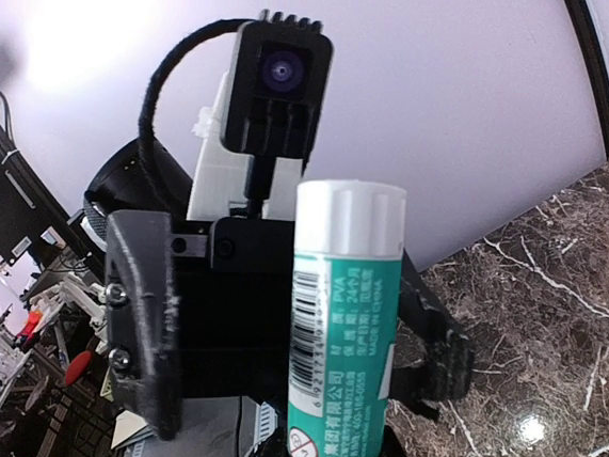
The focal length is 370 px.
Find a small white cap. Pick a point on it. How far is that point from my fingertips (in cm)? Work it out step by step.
Where the fingertips would meet: pixel (332, 441), depth ≈ 9.4 cm
Small white cap: pixel (347, 218), depth ≈ 7.0 cm
Forward = object depth - fingertip depth = 7.0 - 9.4 = -2.4 cm
Right of the fingertips ≈ 0.3 cm
Down from the fingertips ≈ -5.9 cm
Total distance = √(forward² + right² + down²) = √((-2.4)² + 0.3² + (-5.9)²) = 6.4 cm
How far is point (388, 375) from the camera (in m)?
0.08
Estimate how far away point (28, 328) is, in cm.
247.7
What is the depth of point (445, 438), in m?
0.39
